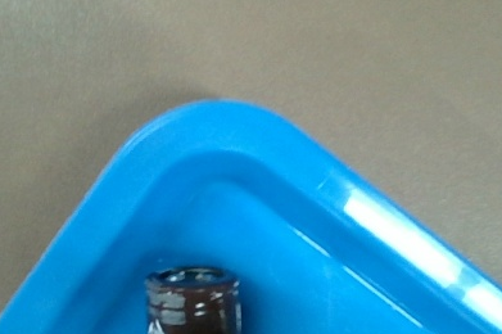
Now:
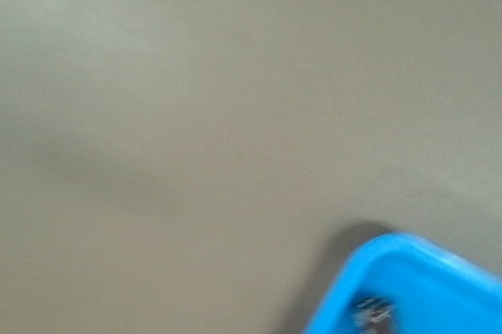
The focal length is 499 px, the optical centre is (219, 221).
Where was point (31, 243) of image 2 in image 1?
out of view
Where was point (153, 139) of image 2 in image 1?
out of view
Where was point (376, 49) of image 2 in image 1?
out of view
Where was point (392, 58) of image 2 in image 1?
out of view
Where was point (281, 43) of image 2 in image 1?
out of view
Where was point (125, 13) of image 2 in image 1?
out of view
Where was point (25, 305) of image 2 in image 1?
out of view
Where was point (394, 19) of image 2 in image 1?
out of view
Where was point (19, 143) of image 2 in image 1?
out of view
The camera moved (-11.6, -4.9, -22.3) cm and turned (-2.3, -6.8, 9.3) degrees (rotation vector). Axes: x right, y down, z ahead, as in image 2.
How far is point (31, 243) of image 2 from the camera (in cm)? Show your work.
Same point in image 1: out of view, so can't triangulate
Depth ≈ 42.4 cm
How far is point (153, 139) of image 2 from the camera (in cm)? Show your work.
Same point in image 1: out of view, so can't triangulate
Depth ≈ 39.7 cm
